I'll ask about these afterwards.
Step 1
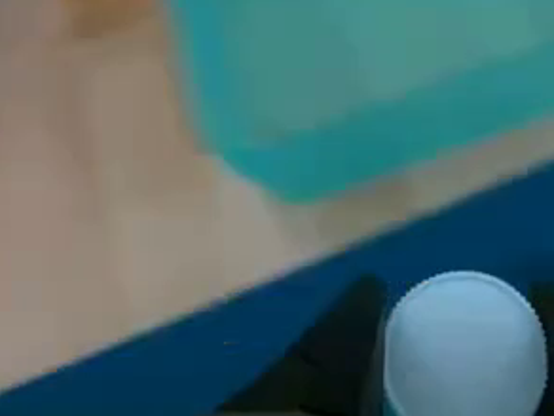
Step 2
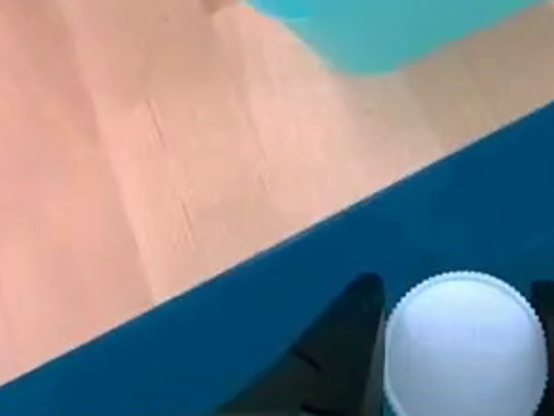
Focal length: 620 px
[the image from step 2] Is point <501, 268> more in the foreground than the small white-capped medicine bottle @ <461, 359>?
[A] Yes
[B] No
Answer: B
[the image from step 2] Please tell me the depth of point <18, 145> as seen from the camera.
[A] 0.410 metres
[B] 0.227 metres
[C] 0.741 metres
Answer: B
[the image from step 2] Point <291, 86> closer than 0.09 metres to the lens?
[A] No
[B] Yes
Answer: A
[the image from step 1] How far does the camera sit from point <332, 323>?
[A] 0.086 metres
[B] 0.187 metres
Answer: A
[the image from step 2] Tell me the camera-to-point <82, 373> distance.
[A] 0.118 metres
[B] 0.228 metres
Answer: A
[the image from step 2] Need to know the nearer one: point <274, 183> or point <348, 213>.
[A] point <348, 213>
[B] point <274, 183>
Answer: A
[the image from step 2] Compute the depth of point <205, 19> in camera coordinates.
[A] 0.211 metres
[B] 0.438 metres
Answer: A
